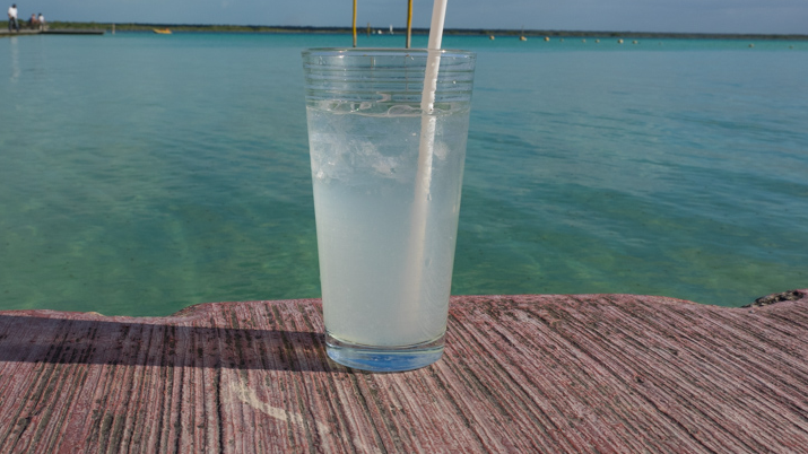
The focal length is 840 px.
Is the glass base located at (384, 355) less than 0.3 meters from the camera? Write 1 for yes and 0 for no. 0
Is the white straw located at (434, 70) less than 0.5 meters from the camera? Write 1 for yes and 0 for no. 1
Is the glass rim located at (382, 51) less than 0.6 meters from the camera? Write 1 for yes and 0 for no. 1
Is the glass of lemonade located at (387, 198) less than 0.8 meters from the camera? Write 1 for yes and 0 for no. 1
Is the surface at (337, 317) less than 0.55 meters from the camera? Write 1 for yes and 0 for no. 1
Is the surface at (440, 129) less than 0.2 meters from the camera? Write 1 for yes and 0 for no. 0
